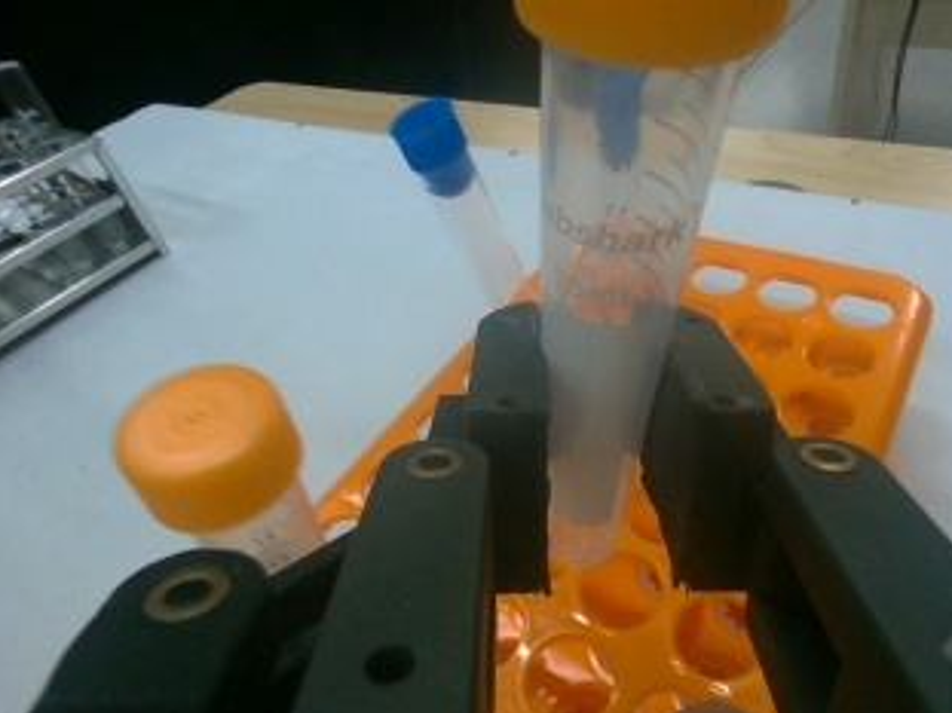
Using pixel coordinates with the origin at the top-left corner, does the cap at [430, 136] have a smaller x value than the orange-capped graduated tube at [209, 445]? No.
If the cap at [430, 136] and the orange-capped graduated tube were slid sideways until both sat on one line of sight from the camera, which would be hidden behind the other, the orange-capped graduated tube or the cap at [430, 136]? The cap.
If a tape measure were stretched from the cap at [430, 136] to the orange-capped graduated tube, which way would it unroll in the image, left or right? Left.
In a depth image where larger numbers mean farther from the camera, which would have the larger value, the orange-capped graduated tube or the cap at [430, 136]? The cap.
